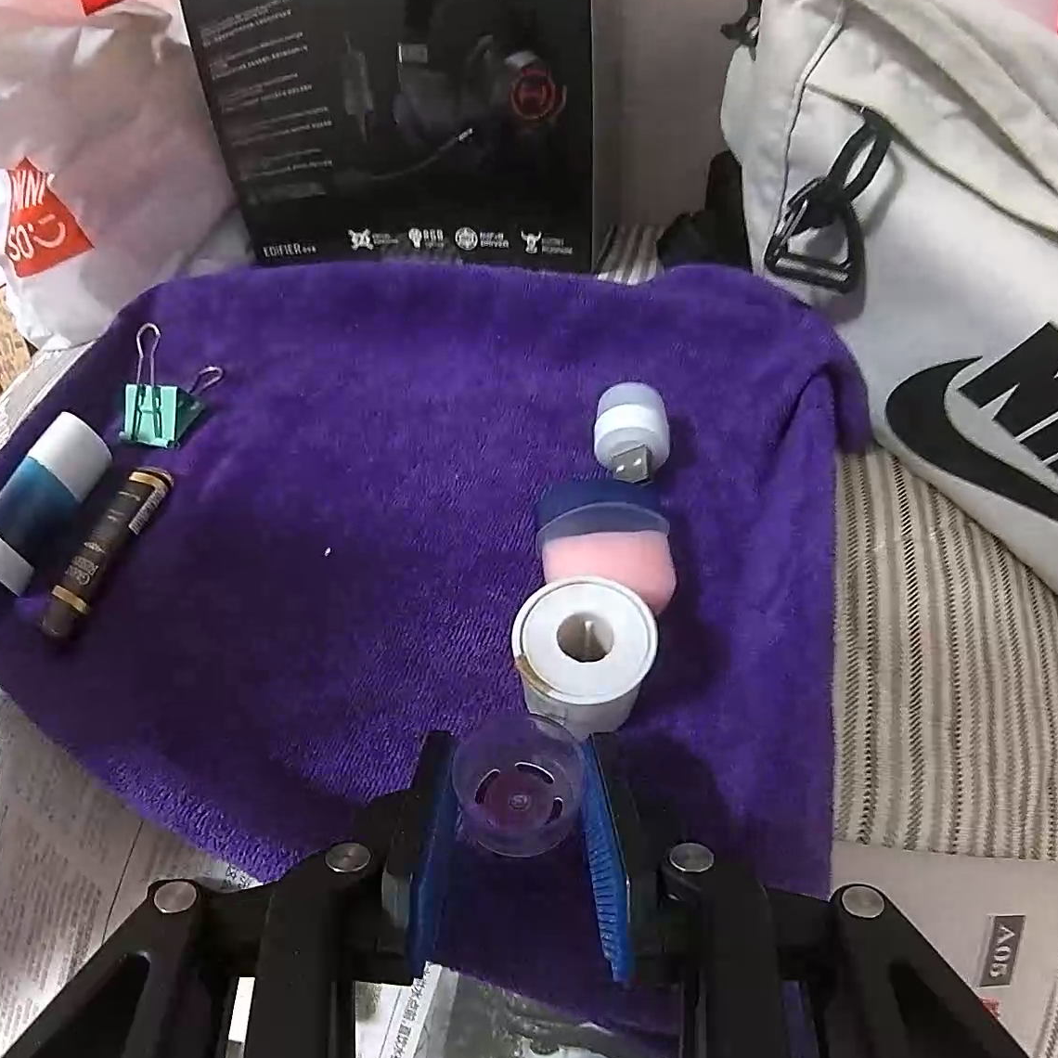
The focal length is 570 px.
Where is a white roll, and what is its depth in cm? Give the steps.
Location: (582, 636)
Edge pixels: (513, 622), (643, 681)
Apparent size = √((643 - 513)² + (681 - 622)²) = 143 px
Real size ≈ 3.0 cm
Depth = focal length × real size / apparent size = 570 × 3.0 / 143 = 12.0 cm
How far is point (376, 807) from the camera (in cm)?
9.4
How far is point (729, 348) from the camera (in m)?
0.175
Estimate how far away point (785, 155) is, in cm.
13.1
